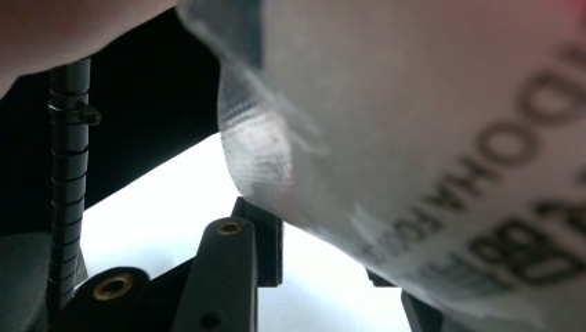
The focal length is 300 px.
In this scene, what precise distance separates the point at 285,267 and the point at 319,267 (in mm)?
27

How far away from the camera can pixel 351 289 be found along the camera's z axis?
20.8 cm

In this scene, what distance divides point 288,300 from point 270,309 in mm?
14

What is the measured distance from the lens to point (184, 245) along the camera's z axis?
269 mm

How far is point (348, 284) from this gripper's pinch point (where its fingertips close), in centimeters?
12.9

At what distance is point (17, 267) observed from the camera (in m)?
0.175

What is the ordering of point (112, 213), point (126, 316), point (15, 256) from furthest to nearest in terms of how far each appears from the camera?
point (112, 213)
point (15, 256)
point (126, 316)

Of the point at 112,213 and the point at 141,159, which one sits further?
the point at 141,159

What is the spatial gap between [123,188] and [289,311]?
0.249m

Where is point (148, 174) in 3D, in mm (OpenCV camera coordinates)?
(-171, 11, 355)

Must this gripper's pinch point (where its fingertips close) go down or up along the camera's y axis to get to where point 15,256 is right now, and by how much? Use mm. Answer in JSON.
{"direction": "down", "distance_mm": 48}

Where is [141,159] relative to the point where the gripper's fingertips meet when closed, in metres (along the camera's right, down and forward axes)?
(-0.195, -0.014, 0.258)

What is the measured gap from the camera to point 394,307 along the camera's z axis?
19.3cm

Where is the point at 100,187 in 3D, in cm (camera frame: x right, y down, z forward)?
(-23.0, 2.6, 35.8)

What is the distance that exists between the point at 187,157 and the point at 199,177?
4.9 centimetres

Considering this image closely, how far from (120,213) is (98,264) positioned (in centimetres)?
5.7

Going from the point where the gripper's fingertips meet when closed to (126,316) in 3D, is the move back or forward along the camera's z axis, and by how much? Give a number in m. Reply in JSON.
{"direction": "back", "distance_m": 0.059}

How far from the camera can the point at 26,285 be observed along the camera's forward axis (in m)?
0.170

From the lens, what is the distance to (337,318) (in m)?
0.196

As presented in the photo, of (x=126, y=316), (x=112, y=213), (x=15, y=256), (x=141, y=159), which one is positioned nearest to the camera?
(x=126, y=316)

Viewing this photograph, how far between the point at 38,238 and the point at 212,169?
0.556 feet

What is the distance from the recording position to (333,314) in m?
0.199

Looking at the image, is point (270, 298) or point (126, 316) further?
point (270, 298)

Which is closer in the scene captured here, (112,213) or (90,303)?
(90,303)

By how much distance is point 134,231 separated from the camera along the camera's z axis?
0.294 meters

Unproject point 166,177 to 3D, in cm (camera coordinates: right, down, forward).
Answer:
(-14.4, 1.4, 34.3)

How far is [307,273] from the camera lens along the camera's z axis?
22.4cm
